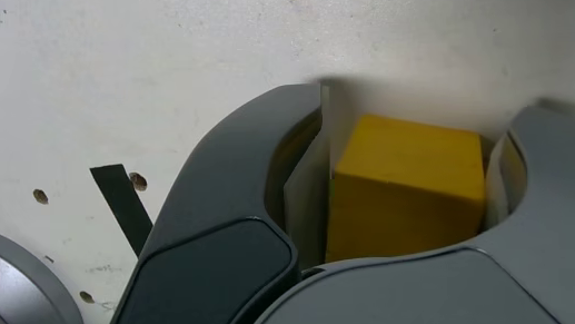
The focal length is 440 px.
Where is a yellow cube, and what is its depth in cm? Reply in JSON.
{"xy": [409, 179], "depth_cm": 11.2}
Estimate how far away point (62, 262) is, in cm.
23.5
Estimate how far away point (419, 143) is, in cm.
12.9
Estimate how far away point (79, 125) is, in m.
0.186
